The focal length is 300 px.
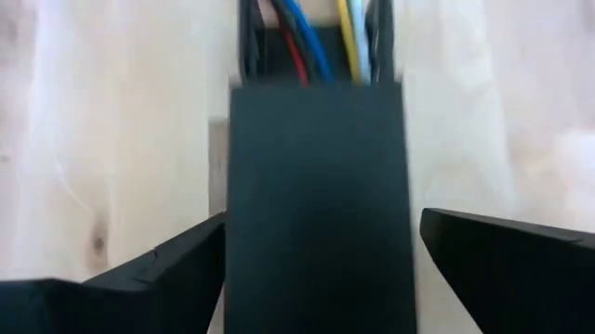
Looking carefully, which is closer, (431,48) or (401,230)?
(401,230)

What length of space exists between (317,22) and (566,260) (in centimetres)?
12.9

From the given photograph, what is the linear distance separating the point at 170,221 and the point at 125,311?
91 mm

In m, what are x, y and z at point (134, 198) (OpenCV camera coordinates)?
(-0.074, 0.013, 0.135)

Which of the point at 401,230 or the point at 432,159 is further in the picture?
the point at 432,159

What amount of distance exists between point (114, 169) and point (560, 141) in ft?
0.640

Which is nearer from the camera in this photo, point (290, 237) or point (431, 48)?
point (290, 237)

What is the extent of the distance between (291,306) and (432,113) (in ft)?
0.331

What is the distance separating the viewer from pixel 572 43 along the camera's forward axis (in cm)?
13.3

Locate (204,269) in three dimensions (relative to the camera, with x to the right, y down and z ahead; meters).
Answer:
(-0.024, 0.025, 0.075)

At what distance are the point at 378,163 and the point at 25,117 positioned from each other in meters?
0.168

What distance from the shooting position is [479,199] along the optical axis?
0.125 metres

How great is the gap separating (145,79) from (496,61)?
0.162 metres

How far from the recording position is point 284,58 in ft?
0.456

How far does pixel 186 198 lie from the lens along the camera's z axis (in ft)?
0.438

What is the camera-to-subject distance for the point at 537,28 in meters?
0.135

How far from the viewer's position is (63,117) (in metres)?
0.144

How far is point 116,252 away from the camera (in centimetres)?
13.2

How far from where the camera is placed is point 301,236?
0.080m

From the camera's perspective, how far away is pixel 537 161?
0.126 meters

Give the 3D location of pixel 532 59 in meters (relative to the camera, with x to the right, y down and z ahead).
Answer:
(0.103, -0.049, 0.133)
